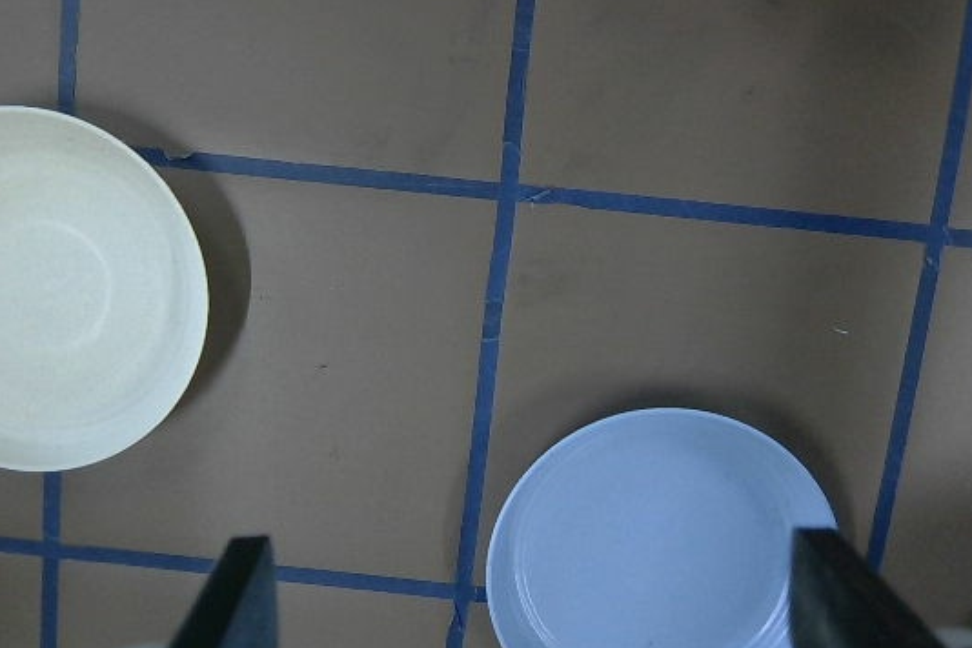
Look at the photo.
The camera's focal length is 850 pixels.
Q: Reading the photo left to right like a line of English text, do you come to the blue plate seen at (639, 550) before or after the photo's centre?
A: after
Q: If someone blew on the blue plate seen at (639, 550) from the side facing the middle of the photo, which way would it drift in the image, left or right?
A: right
